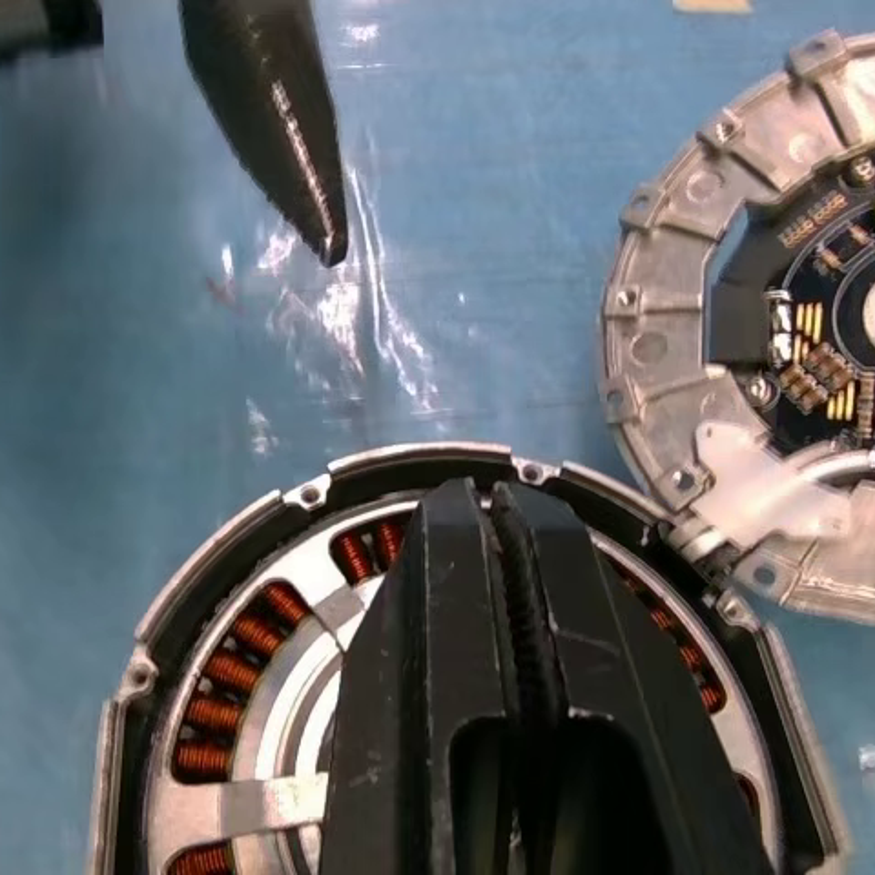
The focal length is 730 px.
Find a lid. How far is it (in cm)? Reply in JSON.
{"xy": [797, 318], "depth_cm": 11.3}
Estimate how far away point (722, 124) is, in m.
0.117
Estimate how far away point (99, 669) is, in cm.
13.4
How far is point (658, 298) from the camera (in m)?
0.119
